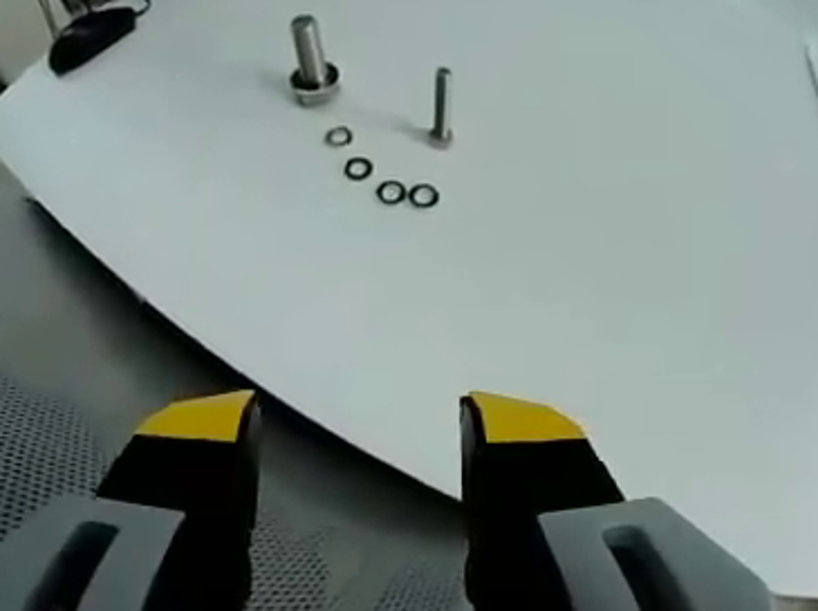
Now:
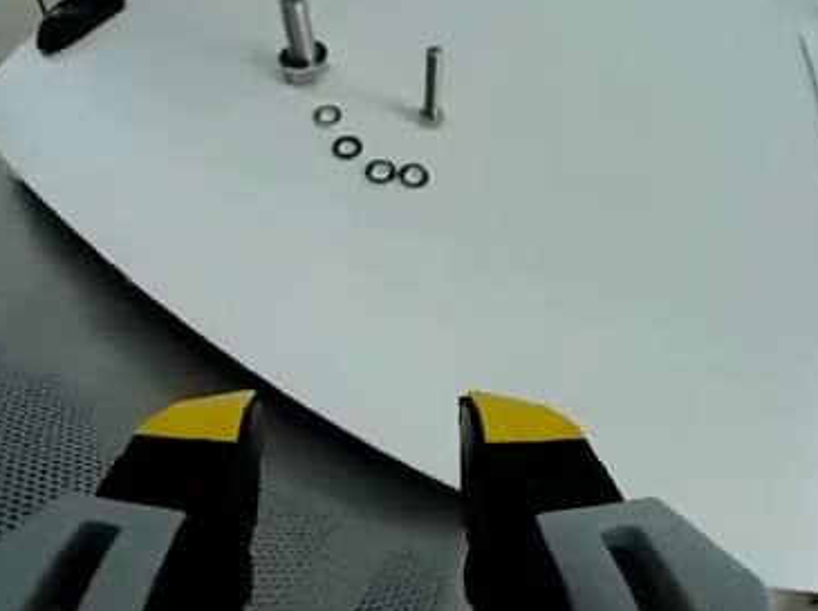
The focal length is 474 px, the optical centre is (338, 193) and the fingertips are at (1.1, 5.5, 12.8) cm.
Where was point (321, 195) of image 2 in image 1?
[330, 216]
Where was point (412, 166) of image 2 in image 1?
[421, 186]
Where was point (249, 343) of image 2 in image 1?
[258, 360]
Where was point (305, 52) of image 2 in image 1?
[317, 74]
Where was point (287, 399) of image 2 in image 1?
[289, 409]
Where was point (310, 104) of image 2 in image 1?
[321, 125]
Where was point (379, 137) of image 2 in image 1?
[390, 158]
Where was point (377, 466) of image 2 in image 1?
[380, 477]
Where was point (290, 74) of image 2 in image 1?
[301, 96]
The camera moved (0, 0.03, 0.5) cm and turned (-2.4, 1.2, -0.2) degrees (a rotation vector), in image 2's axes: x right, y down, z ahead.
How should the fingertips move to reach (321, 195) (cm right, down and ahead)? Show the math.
Same point in image 1: (330, 216)
Lens distortion: small
Corrected for the turn = (330, 216) rotated by (2.4, -1.2, 0.2) degrees = (320, 196)
Parallax in x = 320 - 321 = -1 px, too small to triangulate
Depth by eye ≈ 28.9 cm
Right of the camera = (x - centre x) * depth / focal length = (321 - 338) * 28.9 / 474 = -1.0 cm
Down from the camera = (y - centre y) * depth / focal length = (195 - 193) * 28.9 / 474 = 0.1 cm
From the fingertips = (right, down, depth) - fingertips = (-1.0, 0.1, 28.9) - (1.1, 5.5, 12.8) = (-2.1, -5.4, 16.1) cm
Between the fingers? no
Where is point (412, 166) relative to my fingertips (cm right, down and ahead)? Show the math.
Same point in image 1: (421, 186)
Lens distortion: small
Corrected for the turn = (421, 186) rotated by (2.4, -1.2, 0.2) degrees = (411, 166)
Parallax in x = 411 - 412 = -1 px, too small to triangulate
Depth by eye ≈ 29.2 cm
Right of the camera = (x - centre x) * depth / focal length = (412 - 338) * 29.2 / 474 = 4.6 cm
Down from the camera = (y - centre y) * depth / focal length = (166 - 193) * 29.2 / 474 = -1.7 cm
From the fingertips = (right, down, depth) - fingertips = (4.6, -1.7, 29.2) - (1.1, 5.5, 12.8) = (3.5, -7.2, 16.4) cm
Between the fingers? no
